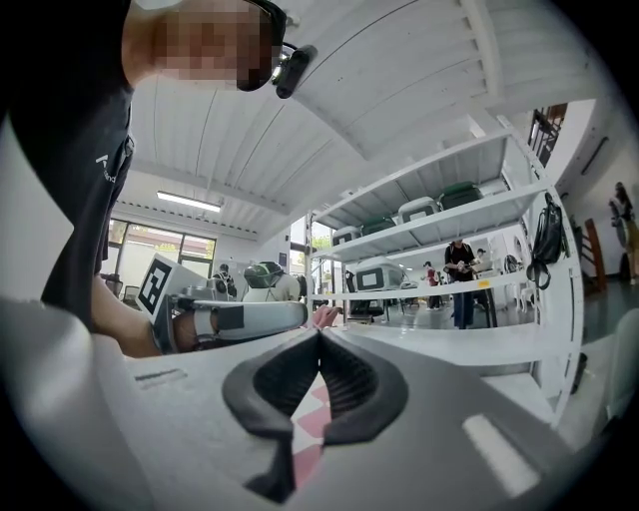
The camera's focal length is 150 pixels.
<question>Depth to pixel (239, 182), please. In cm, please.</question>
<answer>257.2 cm</answer>
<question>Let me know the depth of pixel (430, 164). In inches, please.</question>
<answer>36.0 in</answer>
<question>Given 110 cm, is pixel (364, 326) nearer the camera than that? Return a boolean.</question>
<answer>false</answer>
